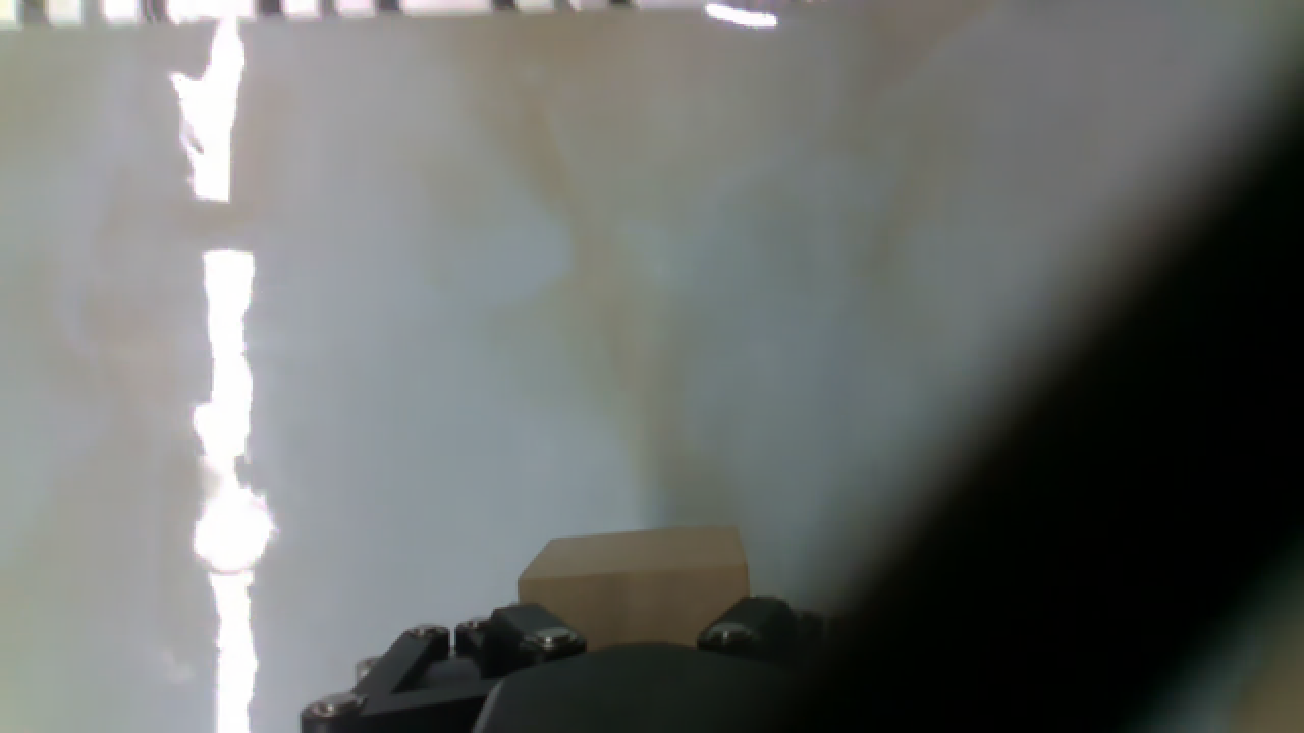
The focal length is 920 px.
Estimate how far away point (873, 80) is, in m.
0.318
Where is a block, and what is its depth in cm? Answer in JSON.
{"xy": [636, 587], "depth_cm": 18.3}
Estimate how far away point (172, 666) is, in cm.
34.2
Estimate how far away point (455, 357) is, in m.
0.329
